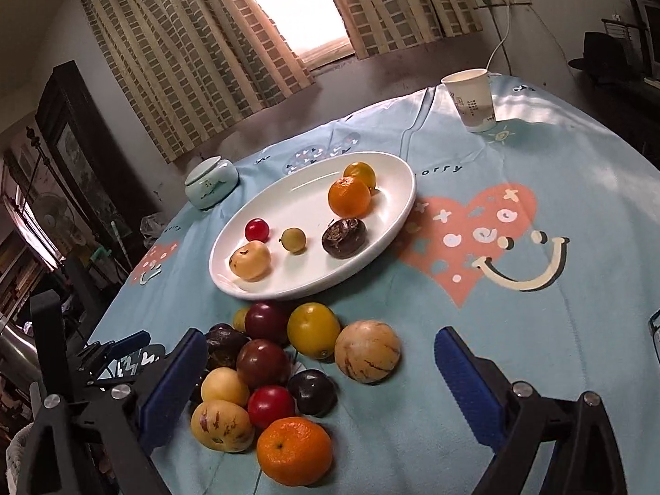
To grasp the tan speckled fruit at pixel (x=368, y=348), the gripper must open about 3.9 cm.
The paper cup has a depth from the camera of 29.9 cm.
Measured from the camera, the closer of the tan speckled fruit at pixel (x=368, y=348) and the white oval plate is the tan speckled fruit.
